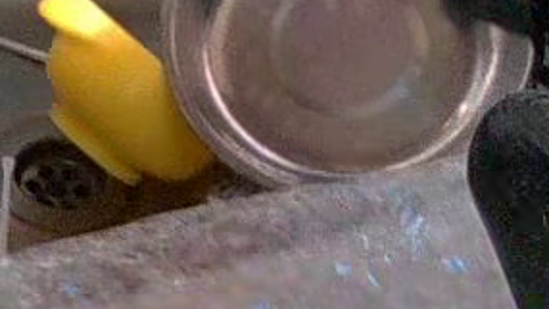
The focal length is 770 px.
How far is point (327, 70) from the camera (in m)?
0.35
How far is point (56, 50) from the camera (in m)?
0.37
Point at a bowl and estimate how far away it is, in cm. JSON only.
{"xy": [338, 23], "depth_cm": 35.5}
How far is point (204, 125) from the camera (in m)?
0.34
